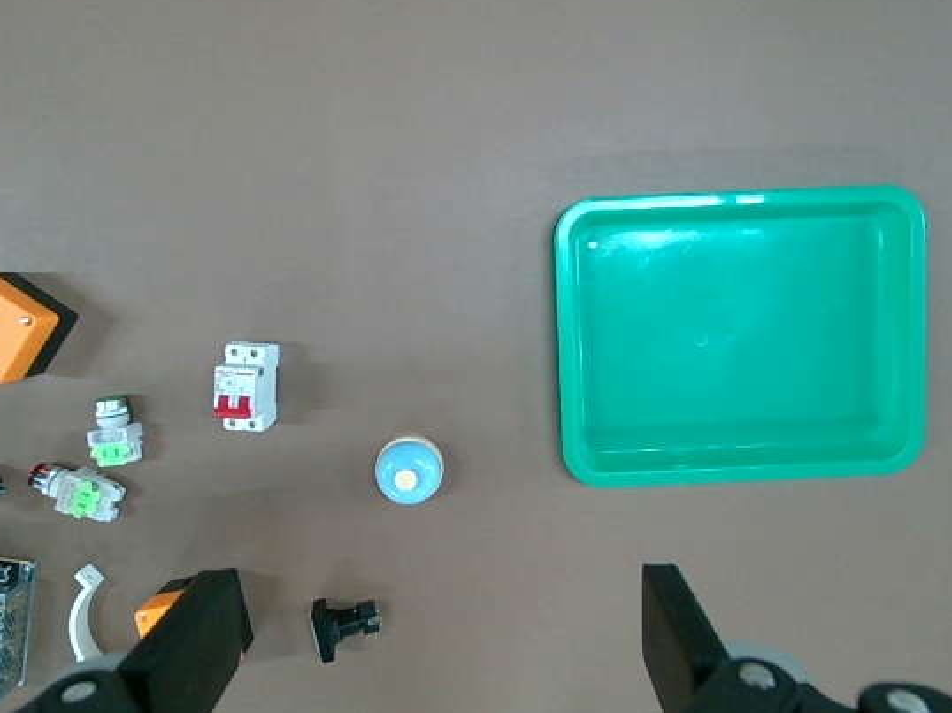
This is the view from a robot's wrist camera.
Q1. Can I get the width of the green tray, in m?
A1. Around 0.337 m

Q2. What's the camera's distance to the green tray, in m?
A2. Around 0.644 m

